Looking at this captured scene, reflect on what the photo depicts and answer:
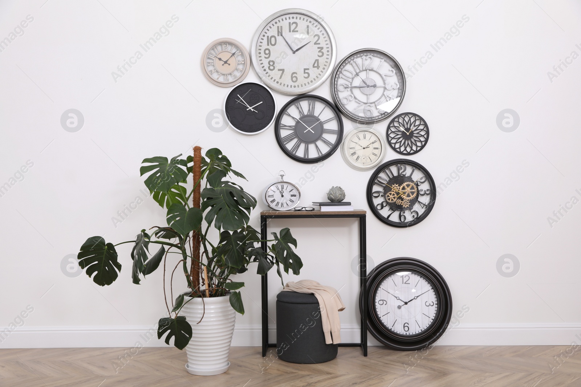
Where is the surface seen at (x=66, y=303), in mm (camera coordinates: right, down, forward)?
(-1660, 814, 2812)

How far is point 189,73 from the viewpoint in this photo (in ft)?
9.39

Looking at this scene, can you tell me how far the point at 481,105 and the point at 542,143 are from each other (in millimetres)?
537

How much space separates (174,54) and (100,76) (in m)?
0.58

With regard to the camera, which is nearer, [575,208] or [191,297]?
[191,297]

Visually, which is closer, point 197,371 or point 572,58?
point 197,371

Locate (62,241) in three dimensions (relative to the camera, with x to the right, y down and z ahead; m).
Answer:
(-1.70, 0.36, 2.84)

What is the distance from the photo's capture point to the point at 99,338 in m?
2.78

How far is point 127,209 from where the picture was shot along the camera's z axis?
9.32 feet

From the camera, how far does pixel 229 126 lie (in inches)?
112

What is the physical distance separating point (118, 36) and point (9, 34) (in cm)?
82

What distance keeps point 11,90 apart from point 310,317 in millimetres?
2756

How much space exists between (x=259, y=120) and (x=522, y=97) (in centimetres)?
199

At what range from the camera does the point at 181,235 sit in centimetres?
238

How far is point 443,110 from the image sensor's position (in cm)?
287

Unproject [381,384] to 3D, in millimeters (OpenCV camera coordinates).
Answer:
(505, 1060, 2109)

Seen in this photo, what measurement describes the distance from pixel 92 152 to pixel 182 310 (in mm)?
1411

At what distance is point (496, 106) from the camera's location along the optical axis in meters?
2.87

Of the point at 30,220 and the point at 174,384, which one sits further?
the point at 30,220

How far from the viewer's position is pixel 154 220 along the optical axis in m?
2.84

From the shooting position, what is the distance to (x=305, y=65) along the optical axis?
2848mm
